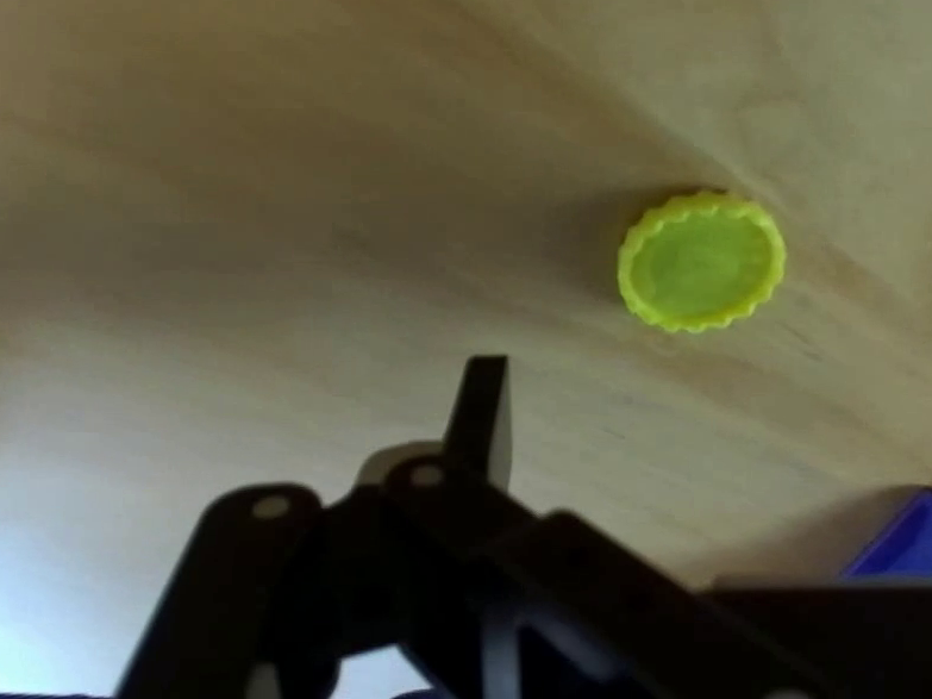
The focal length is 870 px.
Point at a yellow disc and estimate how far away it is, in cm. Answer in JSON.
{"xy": [702, 261], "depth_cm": 16.6}
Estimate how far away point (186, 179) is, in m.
0.150
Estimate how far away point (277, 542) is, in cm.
9.9
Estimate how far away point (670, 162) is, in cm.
15.6
